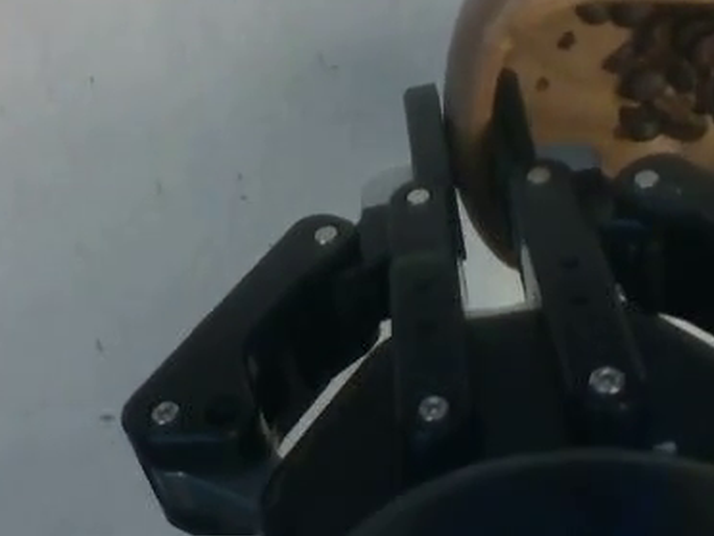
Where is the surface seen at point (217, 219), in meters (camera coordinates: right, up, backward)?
(-0.049, 0.017, -0.413)

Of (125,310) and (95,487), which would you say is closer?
(125,310)

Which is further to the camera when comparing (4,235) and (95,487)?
(95,487)

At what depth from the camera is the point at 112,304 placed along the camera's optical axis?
0.429 metres

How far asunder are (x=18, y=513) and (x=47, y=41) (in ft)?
0.666

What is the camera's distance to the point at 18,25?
37.9 centimetres

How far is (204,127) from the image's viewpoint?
1.302ft

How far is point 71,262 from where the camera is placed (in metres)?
0.421

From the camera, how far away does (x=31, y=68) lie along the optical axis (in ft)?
1.267

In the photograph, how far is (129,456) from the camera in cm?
46.3

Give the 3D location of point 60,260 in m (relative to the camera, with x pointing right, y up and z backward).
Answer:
(-0.108, 0.003, -0.420)

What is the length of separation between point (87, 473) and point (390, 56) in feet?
0.690

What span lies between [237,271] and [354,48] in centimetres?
9.3

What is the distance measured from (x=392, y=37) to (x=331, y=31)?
0.066 ft

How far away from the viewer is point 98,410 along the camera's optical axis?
17.81 inches

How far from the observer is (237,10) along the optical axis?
1.241 ft

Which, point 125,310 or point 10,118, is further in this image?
point 125,310
